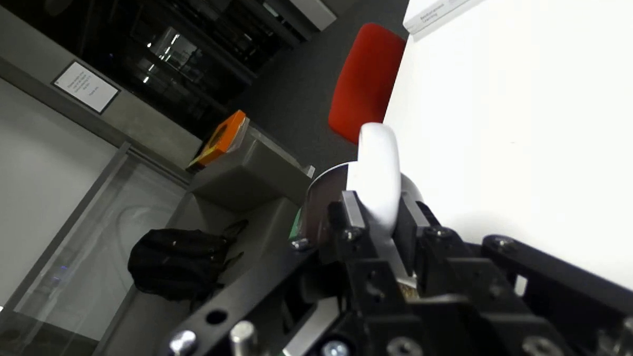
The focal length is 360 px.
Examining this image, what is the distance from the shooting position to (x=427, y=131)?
0.622 meters

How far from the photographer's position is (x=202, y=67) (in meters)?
5.360

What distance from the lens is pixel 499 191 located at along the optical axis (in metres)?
0.448

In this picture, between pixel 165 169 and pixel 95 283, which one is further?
pixel 165 169

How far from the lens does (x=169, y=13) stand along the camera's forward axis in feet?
15.859

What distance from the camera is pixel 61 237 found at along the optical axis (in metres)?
2.029

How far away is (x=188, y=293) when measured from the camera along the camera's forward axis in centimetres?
168.7

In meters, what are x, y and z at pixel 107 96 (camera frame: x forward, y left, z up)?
(2.264, 1.336, 0.520)

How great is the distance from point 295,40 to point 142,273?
4011mm

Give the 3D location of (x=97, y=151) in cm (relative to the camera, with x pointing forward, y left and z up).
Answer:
(236.6, 145.8, 17.8)

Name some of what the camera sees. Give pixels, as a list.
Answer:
- dark mug (325, 197)

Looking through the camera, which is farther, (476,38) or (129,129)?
(129,129)

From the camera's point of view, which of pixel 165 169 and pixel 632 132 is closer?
pixel 632 132

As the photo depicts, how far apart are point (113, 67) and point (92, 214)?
375.3 cm

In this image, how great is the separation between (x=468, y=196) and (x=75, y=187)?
8.083 feet

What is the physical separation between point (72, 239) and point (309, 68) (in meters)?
2.880

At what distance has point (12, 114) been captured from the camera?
2.119 meters

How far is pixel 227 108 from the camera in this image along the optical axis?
6.005 meters
